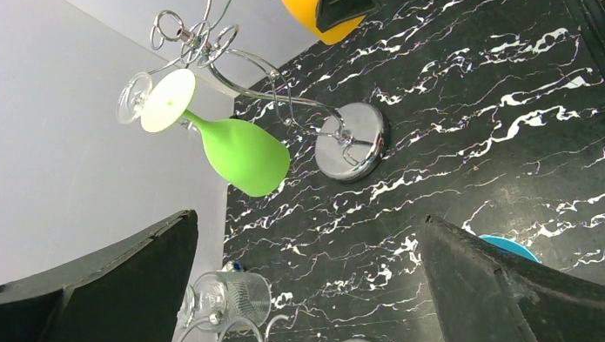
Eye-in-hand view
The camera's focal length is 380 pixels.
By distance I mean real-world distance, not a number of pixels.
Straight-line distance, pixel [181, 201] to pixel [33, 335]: 758 millimetres.
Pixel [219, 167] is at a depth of 450 millimetres.
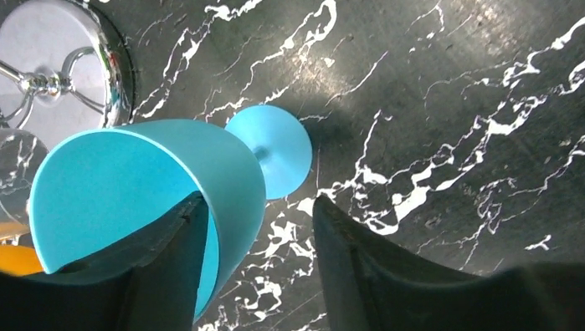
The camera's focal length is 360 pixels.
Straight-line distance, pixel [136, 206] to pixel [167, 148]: 75 millimetres.
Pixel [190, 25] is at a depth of 273 millimetres.
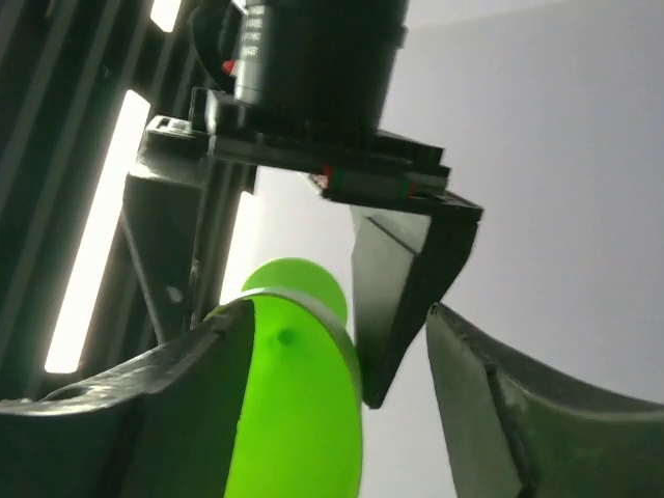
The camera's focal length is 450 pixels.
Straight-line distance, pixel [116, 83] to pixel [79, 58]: 209 millimetres.
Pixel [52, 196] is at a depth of 2126 millimetres.
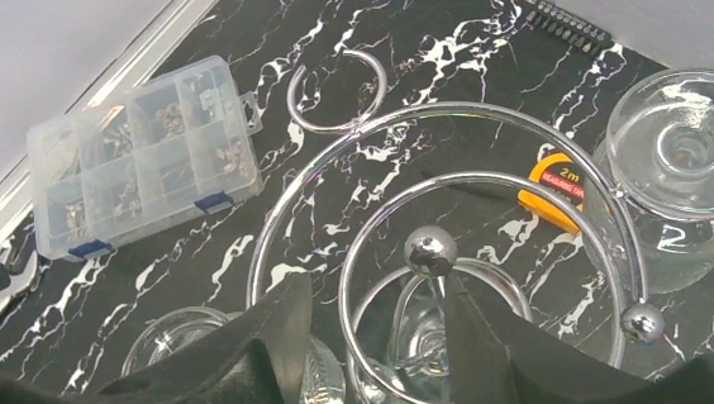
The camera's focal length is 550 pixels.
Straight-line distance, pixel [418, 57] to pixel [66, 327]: 405 millimetres.
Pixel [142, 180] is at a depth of 487 millimetres.
